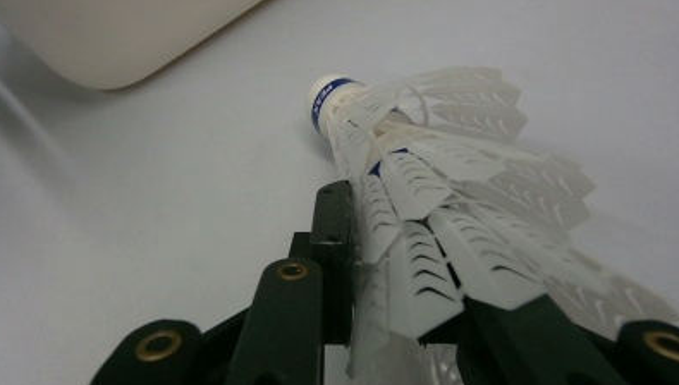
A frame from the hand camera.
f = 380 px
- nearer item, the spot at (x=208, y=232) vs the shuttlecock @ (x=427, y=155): shuttlecock @ (x=427, y=155)
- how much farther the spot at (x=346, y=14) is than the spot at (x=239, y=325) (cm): 14.6
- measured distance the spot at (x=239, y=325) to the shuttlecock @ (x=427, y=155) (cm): 5.6
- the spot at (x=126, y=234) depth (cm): 14.5
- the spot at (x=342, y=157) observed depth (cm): 10.6
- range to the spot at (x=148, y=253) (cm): 13.9
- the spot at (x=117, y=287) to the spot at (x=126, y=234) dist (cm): 2.2
